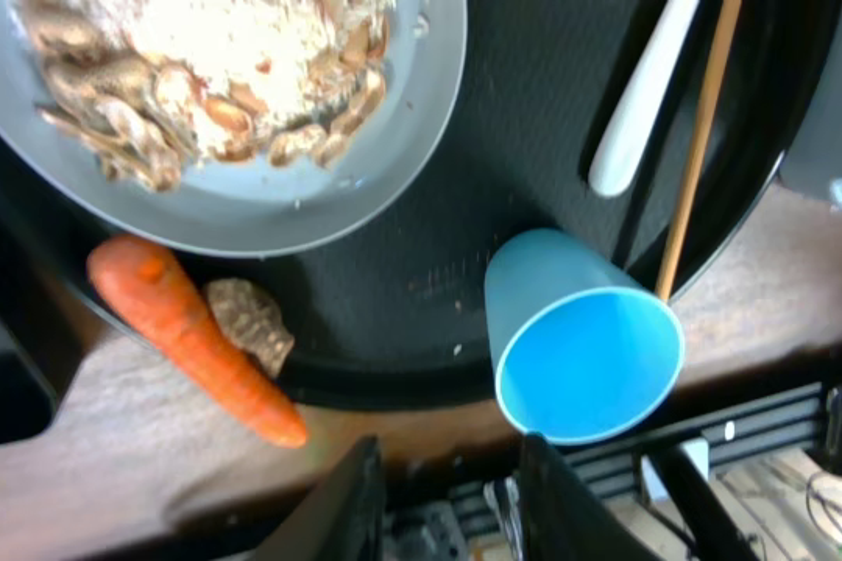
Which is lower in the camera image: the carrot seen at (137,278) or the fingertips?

the fingertips

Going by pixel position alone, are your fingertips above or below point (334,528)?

above

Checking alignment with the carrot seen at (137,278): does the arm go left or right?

left

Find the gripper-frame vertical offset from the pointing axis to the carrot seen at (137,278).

2cm down

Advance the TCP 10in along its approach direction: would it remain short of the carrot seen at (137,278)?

no

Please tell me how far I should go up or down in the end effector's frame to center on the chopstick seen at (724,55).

6cm up

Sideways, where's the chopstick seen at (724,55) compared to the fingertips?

12cm to the right

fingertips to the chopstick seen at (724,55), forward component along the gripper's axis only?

17cm

